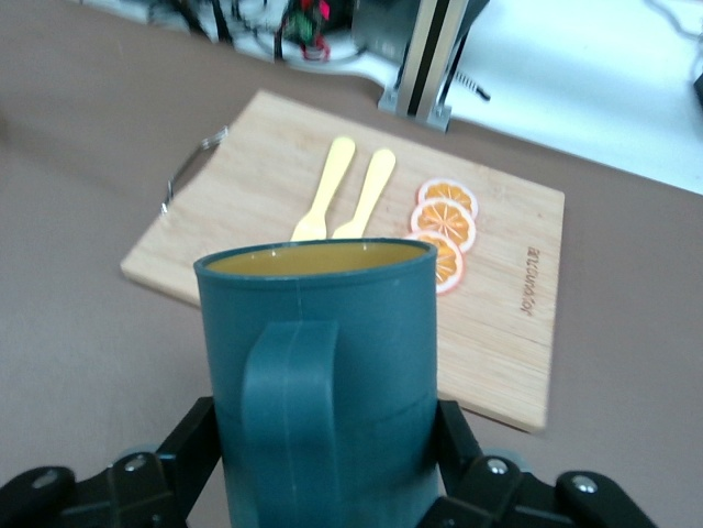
The surface at (238, 409): how much farther than the surface at (277, 481)? Roughly is fine. approximately 2 cm
Does the surface at (84, 407) lie beyond 50 cm of the camera? (Y/N) N
What's the distance from my viewpoint to the surface at (394, 428)? Roughly is fine. approximately 12 cm
Depth-wise, the surface at (560, 231) or the surface at (455, 317): which comes first? the surface at (455, 317)
